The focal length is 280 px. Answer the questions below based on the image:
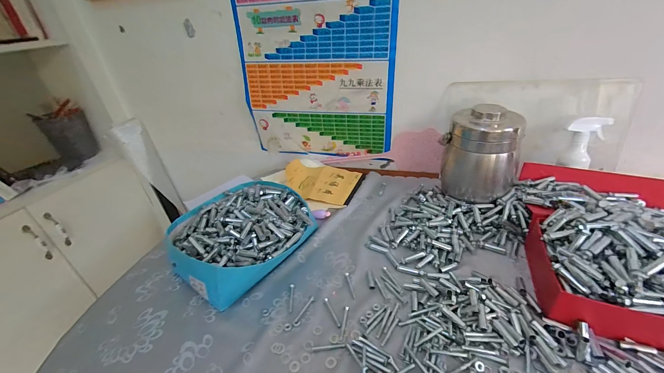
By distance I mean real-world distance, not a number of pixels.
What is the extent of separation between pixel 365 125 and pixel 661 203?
0.697 meters

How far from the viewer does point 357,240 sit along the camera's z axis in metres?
0.638

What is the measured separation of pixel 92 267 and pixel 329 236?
3.203ft

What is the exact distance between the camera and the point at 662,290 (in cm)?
37.7

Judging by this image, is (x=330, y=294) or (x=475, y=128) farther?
(x=475, y=128)

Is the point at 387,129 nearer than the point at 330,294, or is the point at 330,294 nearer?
the point at 330,294

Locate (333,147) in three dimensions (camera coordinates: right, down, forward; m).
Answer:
(0.004, -0.128, 0.931)

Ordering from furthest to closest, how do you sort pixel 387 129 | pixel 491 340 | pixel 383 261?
1. pixel 387 129
2. pixel 383 261
3. pixel 491 340

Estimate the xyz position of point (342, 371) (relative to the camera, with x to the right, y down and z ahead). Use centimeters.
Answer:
(1.5, 27.0, 40.9)

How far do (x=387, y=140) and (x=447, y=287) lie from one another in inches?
19.38

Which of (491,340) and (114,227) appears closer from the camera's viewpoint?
(491,340)

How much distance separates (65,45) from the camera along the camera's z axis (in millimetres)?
1057

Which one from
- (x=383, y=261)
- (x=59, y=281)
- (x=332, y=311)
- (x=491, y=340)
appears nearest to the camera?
(x=491, y=340)

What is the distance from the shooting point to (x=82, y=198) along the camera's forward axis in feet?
3.413

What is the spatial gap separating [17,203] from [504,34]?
4.770 feet

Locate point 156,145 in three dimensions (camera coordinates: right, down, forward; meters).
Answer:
(-0.755, -0.177, 1.209)

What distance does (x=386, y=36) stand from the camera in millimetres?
719

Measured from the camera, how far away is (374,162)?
0.929 m

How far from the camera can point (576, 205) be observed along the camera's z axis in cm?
53.8

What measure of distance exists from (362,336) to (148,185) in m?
1.157

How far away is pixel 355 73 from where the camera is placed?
2.565ft

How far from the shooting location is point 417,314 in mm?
466

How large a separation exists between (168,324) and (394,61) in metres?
0.774
